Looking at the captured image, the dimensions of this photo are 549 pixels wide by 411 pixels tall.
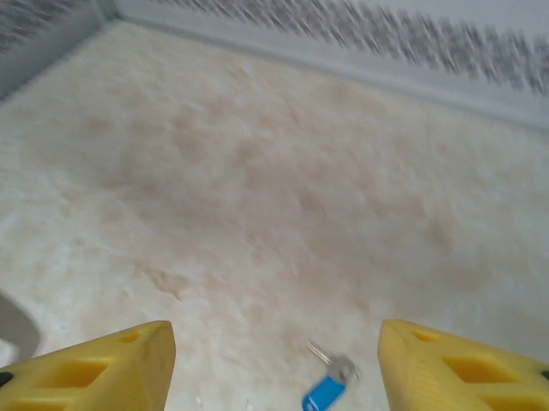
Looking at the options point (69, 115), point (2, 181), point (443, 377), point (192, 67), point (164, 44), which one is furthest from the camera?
point (164, 44)

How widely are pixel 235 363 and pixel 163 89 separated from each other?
1.583 ft

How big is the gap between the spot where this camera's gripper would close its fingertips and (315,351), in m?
0.277

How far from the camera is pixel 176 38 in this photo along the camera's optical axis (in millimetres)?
695

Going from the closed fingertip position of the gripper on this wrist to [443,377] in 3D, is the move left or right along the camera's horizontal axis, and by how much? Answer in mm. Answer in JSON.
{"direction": "right", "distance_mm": 31}

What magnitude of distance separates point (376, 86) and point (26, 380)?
59.8cm

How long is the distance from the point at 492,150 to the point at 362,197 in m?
0.204

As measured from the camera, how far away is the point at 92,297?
396 millimetres

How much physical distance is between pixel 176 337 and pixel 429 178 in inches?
14.68

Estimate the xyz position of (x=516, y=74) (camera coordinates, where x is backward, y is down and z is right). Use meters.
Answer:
(-0.474, -0.191, 0.344)

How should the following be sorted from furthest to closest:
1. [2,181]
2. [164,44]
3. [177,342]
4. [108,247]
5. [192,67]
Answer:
[164,44], [192,67], [2,181], [108,247], [177,342]

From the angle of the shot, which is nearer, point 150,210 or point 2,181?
point 150,210

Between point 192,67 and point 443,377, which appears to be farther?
point 192,67

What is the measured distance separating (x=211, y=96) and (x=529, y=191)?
19.45 inches

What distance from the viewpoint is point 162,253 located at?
16.60 inches

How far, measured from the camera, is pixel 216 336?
1.183 feet

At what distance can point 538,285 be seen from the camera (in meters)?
0.362

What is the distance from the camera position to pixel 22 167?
20.64 inches

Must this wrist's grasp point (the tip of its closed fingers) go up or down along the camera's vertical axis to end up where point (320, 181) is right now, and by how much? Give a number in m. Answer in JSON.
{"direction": "up", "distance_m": 0.073}

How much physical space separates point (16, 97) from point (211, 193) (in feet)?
1.541

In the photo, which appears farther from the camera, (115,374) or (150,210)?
(150,210)

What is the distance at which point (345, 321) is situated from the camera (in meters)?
0.359

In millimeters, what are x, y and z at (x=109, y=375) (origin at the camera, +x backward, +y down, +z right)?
(-64, 32, -32)

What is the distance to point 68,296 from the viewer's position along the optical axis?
399 mm

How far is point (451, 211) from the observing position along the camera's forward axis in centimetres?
42.1

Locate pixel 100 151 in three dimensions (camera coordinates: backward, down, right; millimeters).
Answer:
(-531, -92, -275)

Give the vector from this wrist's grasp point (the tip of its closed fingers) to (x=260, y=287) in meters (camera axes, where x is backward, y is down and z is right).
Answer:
(-0.294, 0.054, -0.017)
